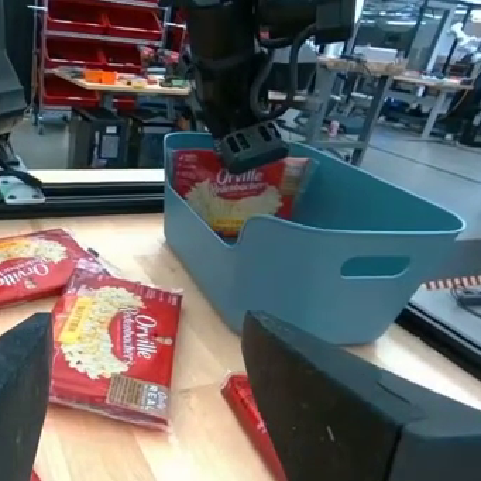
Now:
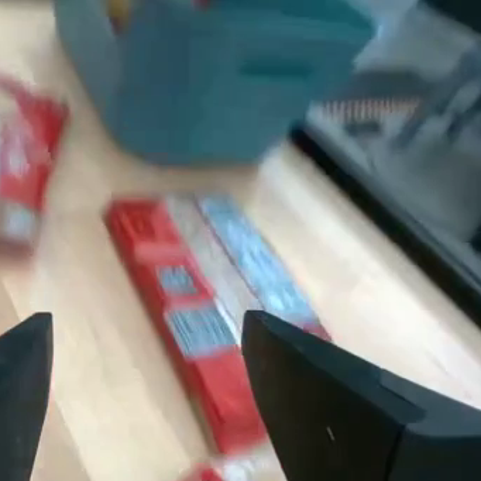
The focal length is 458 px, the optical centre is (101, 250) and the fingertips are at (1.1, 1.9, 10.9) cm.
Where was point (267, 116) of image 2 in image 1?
[371, 306]
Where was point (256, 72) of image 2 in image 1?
[356, 274]
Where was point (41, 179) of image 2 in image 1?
[168, 360]
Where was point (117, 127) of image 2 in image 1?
[229, 314]
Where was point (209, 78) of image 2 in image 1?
[311, 276]
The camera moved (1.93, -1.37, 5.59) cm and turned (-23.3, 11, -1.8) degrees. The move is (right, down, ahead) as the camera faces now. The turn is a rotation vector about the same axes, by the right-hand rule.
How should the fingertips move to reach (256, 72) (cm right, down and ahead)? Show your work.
In image 1: (356, 274)
Lens distortion: too large to triangulate
Estimated depth ≈ 28.3 cm
Right of the camera = (x − centre x) × depth ÷ focal length = (256 − 101) × 28.3 ÷ 458 = 9.6 cm
Down from the camera = (y − centre y) × depth ÷ focal length = (72 − 250) × 28.3 ÷ 458 = -11.0 cm
Offset = (right, down, depth) − fingertips = (9.6, -11.0, 28.3) − (1.1, 1.9, 10.9) = (8.5, -12.9, 17.4) cm
Between the fingers? no
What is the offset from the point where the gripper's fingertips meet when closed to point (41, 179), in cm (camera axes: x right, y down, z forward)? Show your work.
In image 1: (168, 360)
Lens distortion: small
Without the rotation = (168, 360) rotated by (23.3, -11, 1.8) degrees = (78, 171)
Parallax in x = 78 − 41 = 37 px
Pixels from centre = 78 − 101 = -23 px
Depth = (focal length × move right − pixels from centre × move ahead) ÷ parallax = (458 × 1.93 − (-23) × 5.59) ÷ 37 = (883.94 − (-128.57)) ÷ 37 = 1012.51 ÷ 37 = 27.4 cm
Right of the camera = (x − centre x) × depth ÷ focal length = (41 − 101) × 27.4 ÷ 458 = -3.6 cm
Down from the camera = (y − centre y) × depth ÷ focal length = (179 − 250) × 27.4 ÷ 458 = -4.2 cm
Offset = (right, down, depth) − fingertips = (-3.6, -4.2, 27.4) − (1.1, 1.9, 10.9) = (-4.7, -6.1, 16.5) cm
Between the fingers? no
